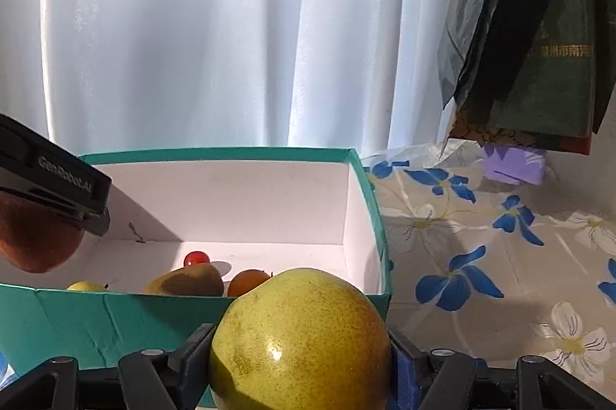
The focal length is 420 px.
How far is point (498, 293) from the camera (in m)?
0.366
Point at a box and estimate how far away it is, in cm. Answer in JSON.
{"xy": [271, 209], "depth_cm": 41.4}
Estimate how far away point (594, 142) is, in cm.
47.8
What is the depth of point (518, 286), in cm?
37.3
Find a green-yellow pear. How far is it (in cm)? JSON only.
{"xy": [298, 364], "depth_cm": 9.8}
